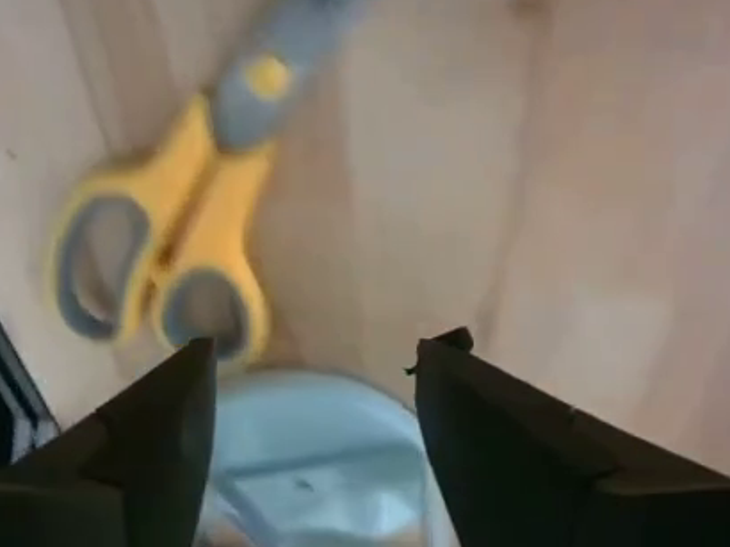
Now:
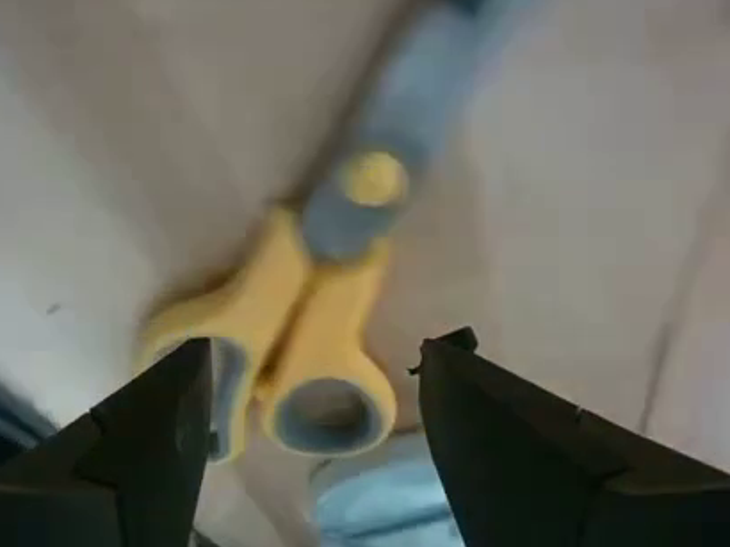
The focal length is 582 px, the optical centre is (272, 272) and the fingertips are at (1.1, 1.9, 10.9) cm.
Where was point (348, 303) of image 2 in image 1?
[238, 197]
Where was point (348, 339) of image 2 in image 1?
[233, 234]
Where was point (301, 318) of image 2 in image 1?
[203, 200]
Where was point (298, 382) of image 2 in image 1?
[188, 273]
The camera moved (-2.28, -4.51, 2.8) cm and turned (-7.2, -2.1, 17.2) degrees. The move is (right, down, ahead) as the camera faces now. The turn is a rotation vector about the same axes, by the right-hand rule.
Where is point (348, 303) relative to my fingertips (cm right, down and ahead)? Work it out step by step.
In image 1: (238, 197)
Lens distortion: small
With the camera's turn undone = (238, 197) rotated by (7.2, 2.1, -17.2) degrees = (226, 133)
Shift in y = 133 - 303 = -170 px
Pixels from centre = 133 - 272 = -139 px
Depth = (focal length · move down - pixels from centre · move ahead) / shift = (582 · (-4.51) - (-139) · 2.8) / (-170) = (-2624.82 - (-389.2)) / (-170) = -2235.62 / (-170) = 13.2 cm
Right of the camera = (x - centre x) · depth / focal length = (348 - 272) · 13.2 / 582 = 1.7 cm
Down from the camera = (y - centre y) · depth / focal length = (303 - 272) · 13.2 / 582 = 0.7 cm
From the fingertips = (right, down, depth) - fingertips = (1.7, 0.7, 13.2) - (1.1, 1.9, 10.9) = (0.6, -1.2, 2.3) cm
Is that point where the fingertips would close? no
